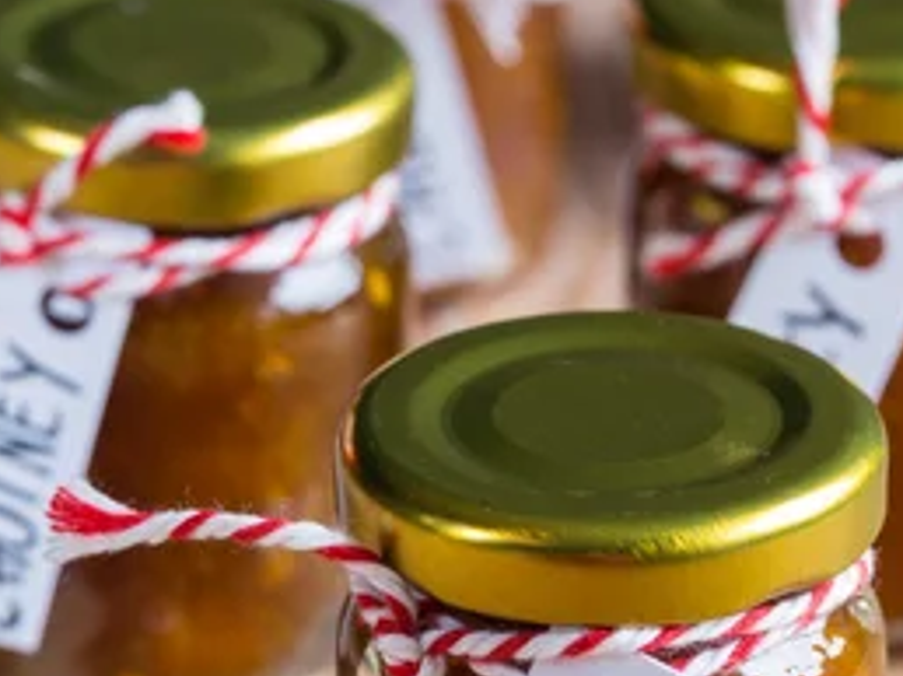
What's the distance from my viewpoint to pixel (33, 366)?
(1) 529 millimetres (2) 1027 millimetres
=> (1)
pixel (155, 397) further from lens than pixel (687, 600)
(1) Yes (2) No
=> (1)
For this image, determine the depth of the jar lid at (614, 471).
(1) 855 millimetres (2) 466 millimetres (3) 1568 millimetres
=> (2)
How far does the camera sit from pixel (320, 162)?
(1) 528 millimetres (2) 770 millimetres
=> (1)
